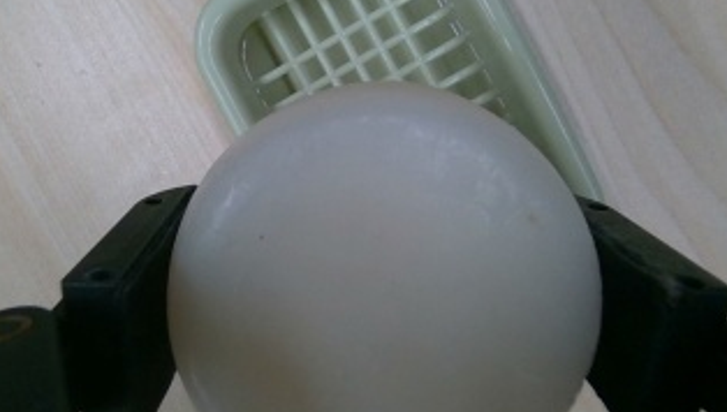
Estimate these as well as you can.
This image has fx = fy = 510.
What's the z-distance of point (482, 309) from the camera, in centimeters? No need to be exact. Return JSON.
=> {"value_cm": 7}
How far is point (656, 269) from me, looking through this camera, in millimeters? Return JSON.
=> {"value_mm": 74}
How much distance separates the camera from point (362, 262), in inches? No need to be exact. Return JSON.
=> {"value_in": 3}
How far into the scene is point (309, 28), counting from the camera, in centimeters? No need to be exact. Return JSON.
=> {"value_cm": 15}
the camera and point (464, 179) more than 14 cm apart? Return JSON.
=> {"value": false}
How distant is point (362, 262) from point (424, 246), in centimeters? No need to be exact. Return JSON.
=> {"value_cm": 1}
